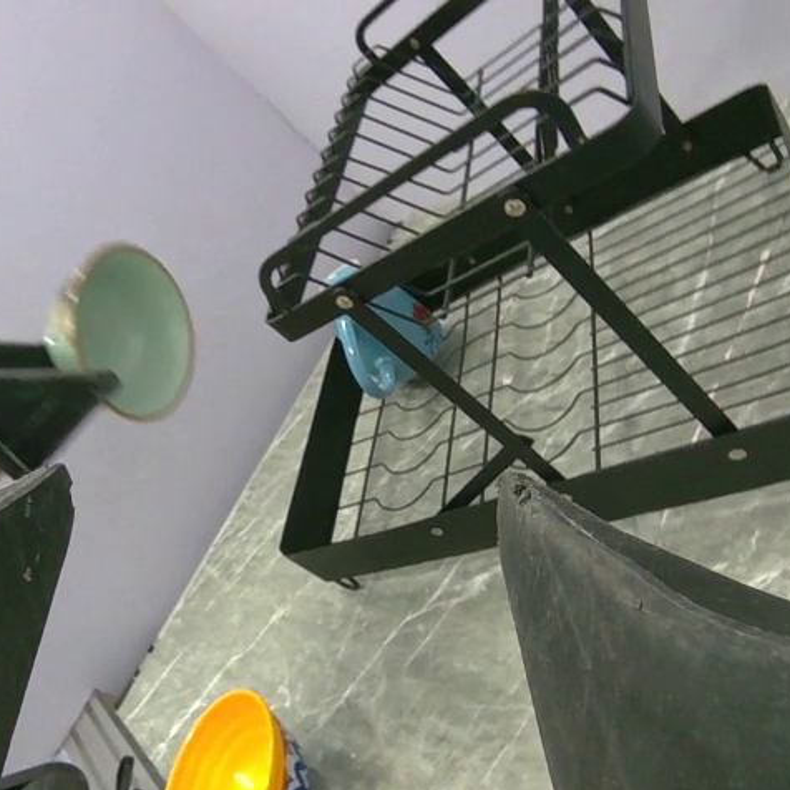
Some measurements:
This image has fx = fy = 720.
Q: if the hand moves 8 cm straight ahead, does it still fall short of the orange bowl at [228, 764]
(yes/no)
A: No
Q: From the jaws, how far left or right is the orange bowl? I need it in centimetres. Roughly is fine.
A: 5 left
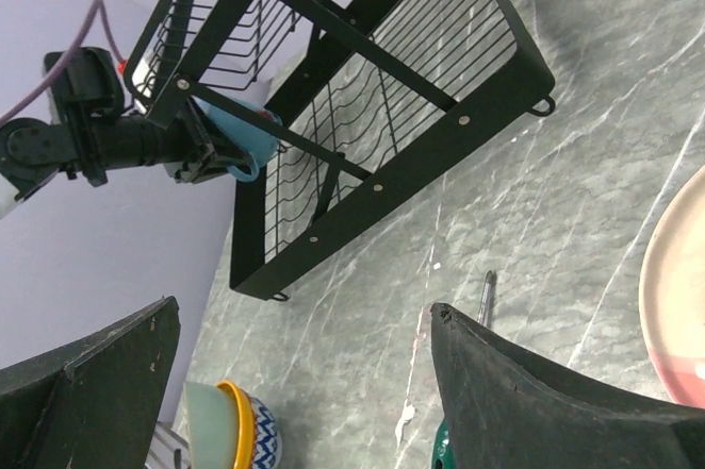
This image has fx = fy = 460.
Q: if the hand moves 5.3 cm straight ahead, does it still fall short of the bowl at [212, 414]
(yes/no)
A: Yes
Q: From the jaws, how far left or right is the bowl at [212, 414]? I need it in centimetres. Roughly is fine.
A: 10 left
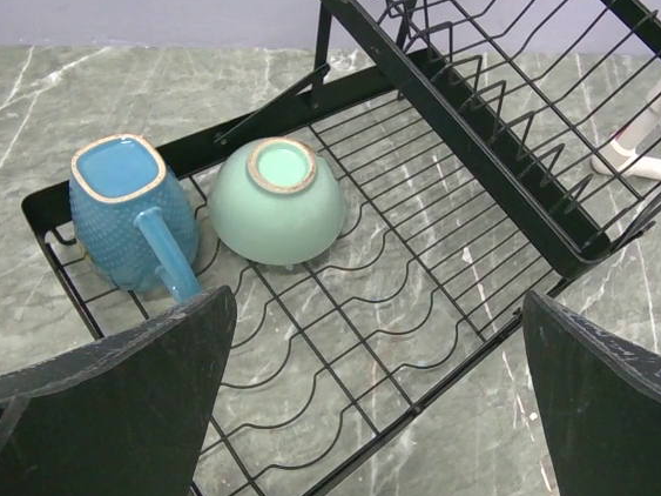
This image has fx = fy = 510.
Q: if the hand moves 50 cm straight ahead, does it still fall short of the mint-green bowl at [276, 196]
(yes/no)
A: No
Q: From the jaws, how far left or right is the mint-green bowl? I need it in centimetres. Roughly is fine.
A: 9 left
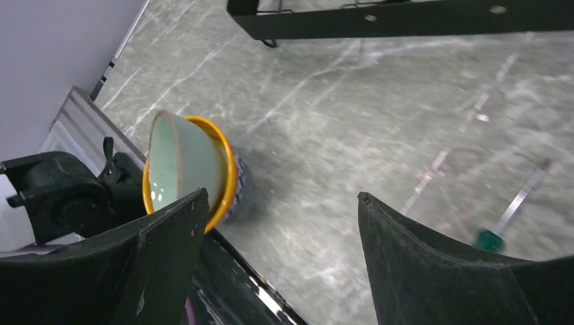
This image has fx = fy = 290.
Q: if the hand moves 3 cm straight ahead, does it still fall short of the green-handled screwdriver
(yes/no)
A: No
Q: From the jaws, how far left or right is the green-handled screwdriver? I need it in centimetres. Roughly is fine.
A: 16 right
